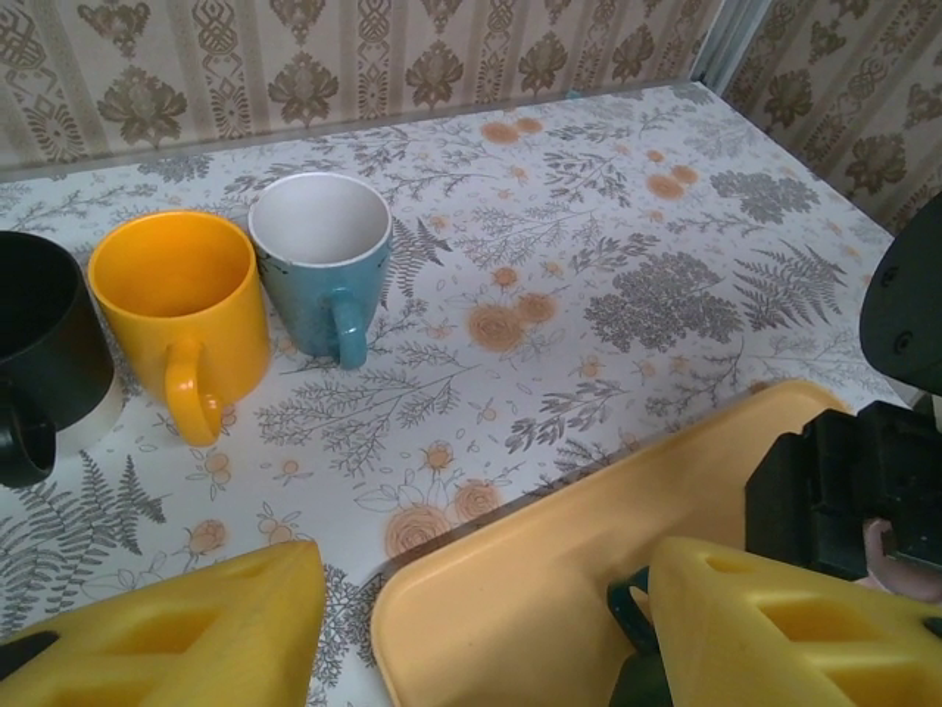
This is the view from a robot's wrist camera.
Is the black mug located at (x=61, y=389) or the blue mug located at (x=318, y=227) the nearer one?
the black mug
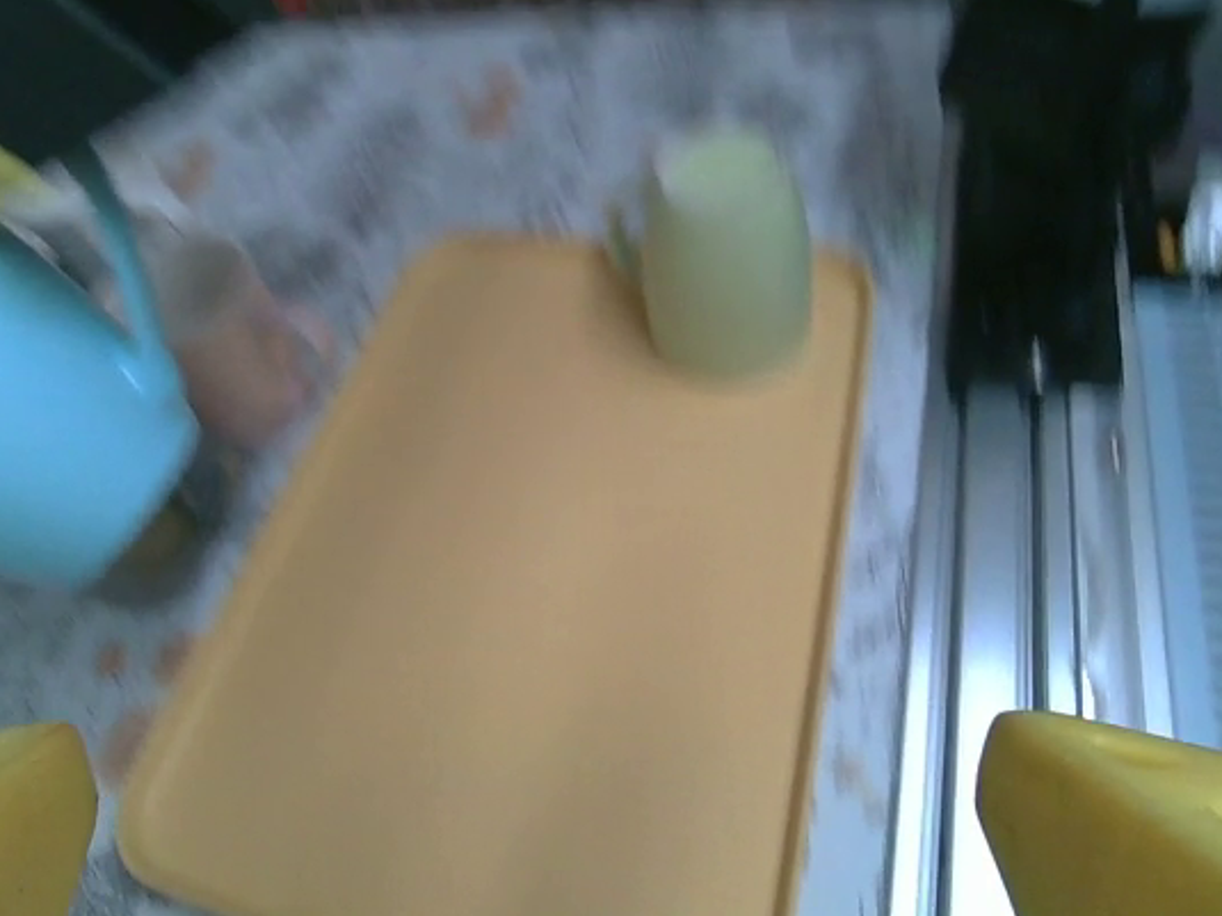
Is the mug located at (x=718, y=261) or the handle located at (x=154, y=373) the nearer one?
the handle
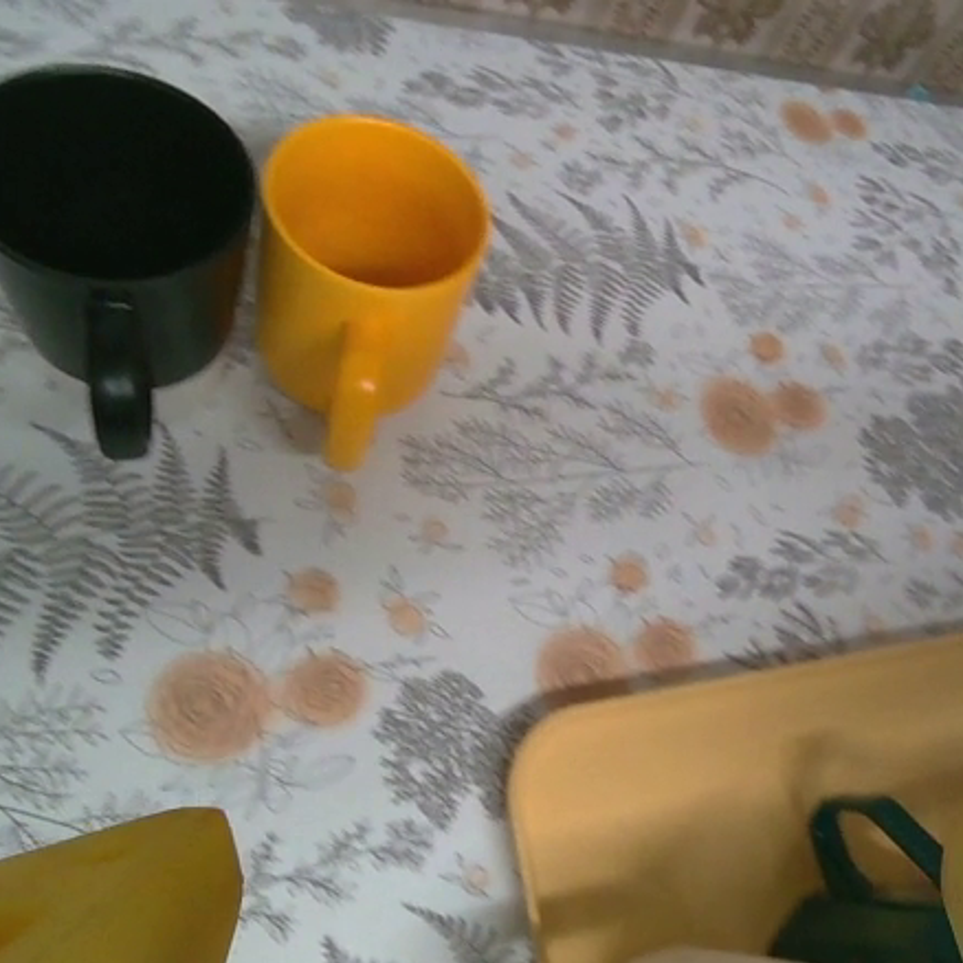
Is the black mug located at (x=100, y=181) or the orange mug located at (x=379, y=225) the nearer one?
the black mug
